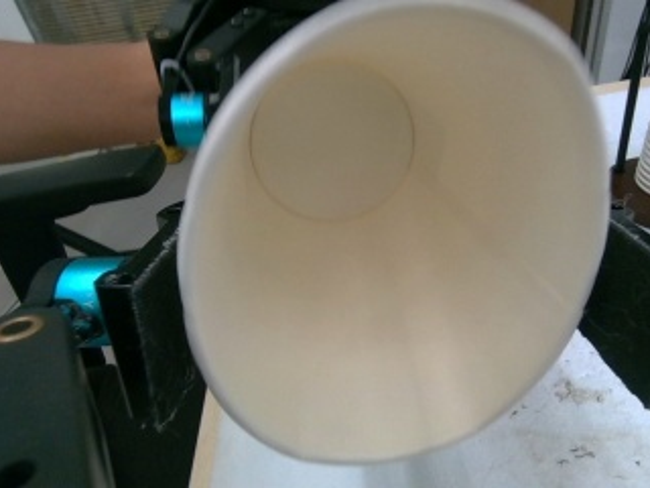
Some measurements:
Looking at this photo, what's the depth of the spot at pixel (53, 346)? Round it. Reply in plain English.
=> The spot at pixel (53, 346) sits about 7 centimeters away.
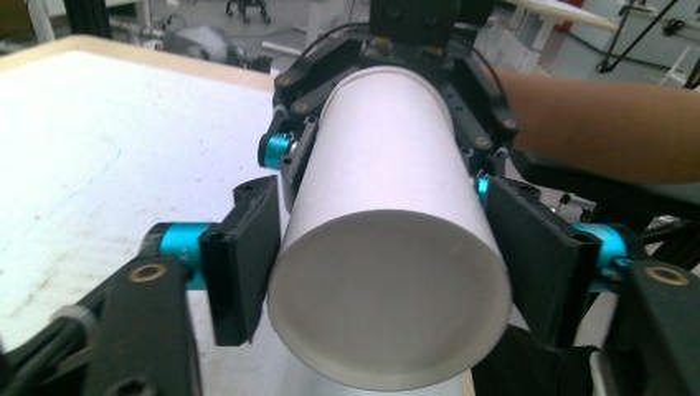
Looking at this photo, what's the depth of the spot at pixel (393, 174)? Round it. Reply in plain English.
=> The spot at pixel (393, 174) sits about 8 centimeters away.
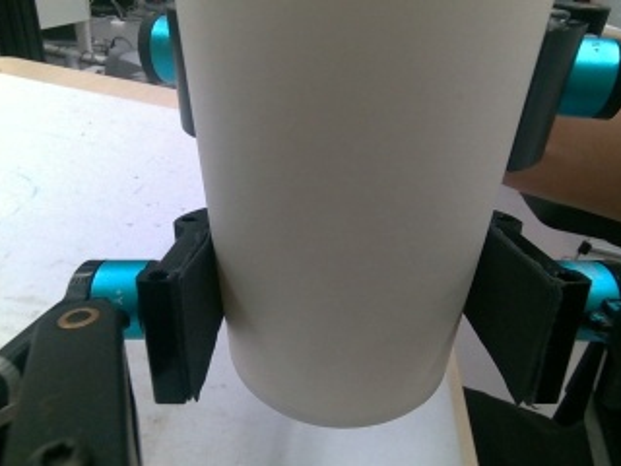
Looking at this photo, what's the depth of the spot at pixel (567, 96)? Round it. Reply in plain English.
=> The spot at pixel (567, 96) sits about 8 centimeters away.
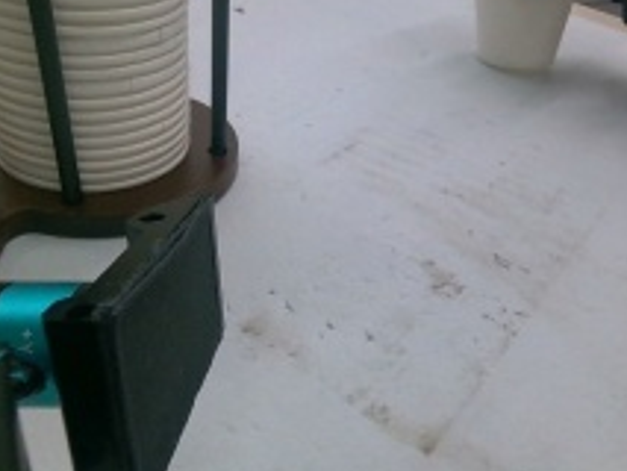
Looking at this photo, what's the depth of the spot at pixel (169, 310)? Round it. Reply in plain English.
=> The spot at pixel (169, 310) sits about 9 centimeters away.
